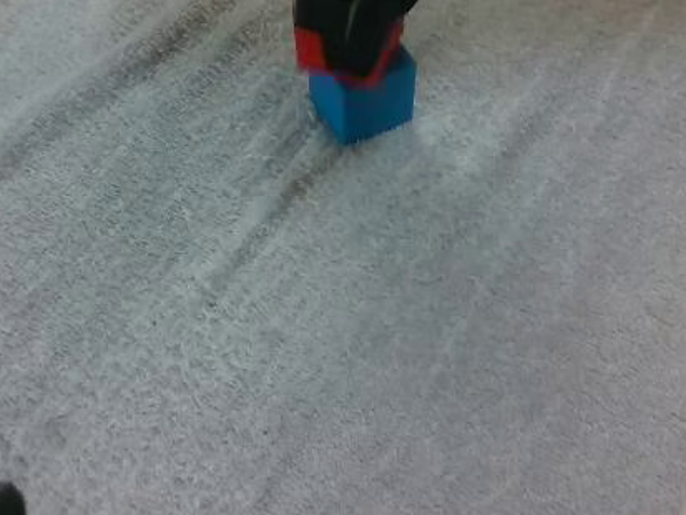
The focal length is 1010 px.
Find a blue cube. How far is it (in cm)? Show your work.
Location: (357, 113)
Opposite edges: (317, 111), (414, 84)
Size in the image = sqrt((414 - 317)^2 + (111 - 84)^2) = 101 px
Real size: about 4.6 cm
Distance from the camera = focal length * real size / size in the image = 1010 * 4.6 / 101 = 46.0 cm
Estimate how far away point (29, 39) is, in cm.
47.2
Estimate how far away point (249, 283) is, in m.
0.403
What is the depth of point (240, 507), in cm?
34.7
